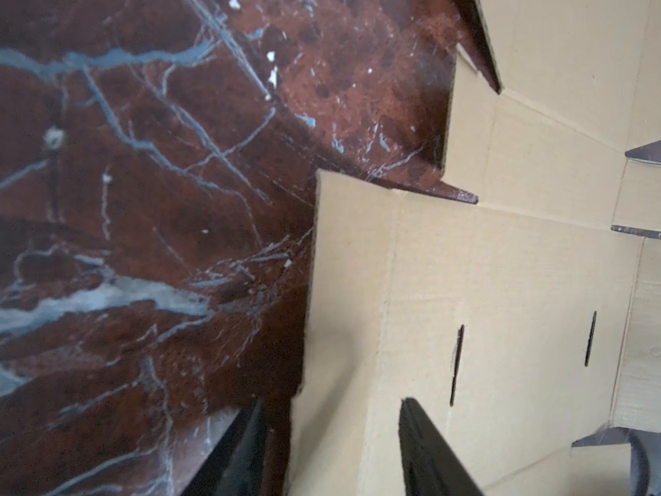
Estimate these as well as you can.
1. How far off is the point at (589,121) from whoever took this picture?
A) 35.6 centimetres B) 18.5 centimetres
B)
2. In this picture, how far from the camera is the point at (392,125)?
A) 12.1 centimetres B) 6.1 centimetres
A)
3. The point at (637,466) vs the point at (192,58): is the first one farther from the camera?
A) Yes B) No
A)
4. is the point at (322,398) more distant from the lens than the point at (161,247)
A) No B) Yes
B)
